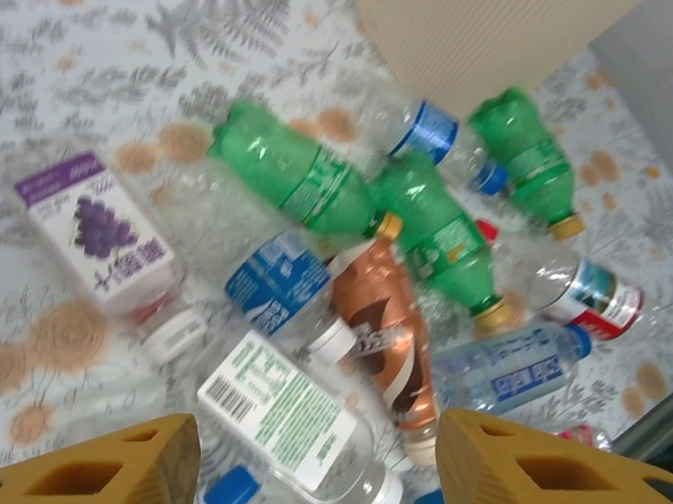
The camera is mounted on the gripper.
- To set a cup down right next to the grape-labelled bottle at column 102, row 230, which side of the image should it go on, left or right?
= left
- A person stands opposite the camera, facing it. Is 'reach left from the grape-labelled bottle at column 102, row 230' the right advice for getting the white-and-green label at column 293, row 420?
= yes
